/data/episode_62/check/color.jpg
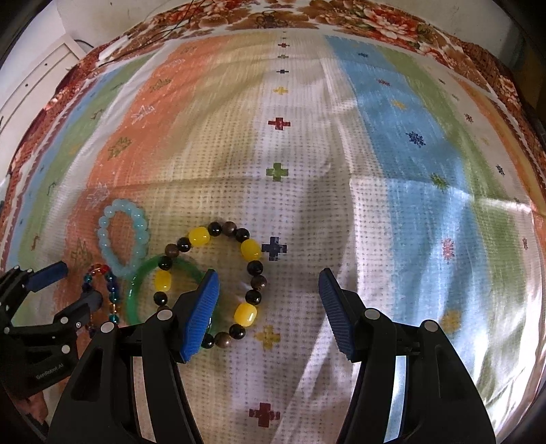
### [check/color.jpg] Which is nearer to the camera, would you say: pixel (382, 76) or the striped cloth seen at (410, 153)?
the striped cloth seen at (410, 153)

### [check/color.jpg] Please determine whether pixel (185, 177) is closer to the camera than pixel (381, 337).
no

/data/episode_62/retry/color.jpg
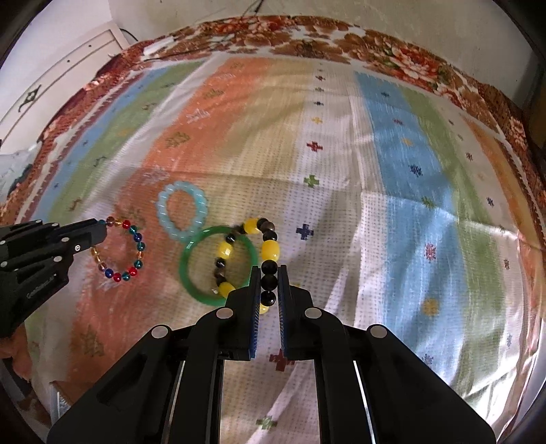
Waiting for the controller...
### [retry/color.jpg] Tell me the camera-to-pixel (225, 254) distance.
181 mm

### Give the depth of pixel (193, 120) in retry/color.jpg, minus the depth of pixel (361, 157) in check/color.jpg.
126 mm

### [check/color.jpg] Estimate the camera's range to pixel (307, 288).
121 mm

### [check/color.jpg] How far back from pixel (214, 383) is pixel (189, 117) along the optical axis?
90 mm

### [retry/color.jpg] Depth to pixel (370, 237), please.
183 mm

